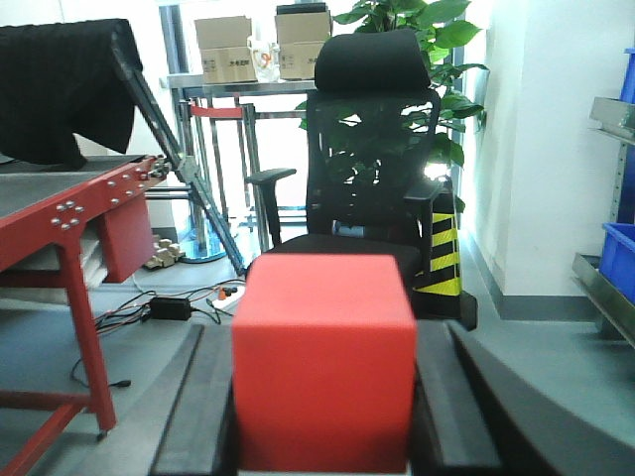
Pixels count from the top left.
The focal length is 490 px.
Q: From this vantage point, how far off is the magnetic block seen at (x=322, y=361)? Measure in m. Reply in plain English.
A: Maybe 0.08 m.
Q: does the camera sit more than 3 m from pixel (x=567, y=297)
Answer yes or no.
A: No.
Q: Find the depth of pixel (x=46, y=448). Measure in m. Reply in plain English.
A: Approximately 1.33 m.
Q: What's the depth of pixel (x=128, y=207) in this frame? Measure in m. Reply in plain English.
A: Pixel (x=128, y=207) sits about 1.57 m away.
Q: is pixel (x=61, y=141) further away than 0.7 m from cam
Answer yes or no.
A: Yes.
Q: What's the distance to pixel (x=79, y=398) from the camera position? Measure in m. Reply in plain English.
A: 1.45 m from the camera.
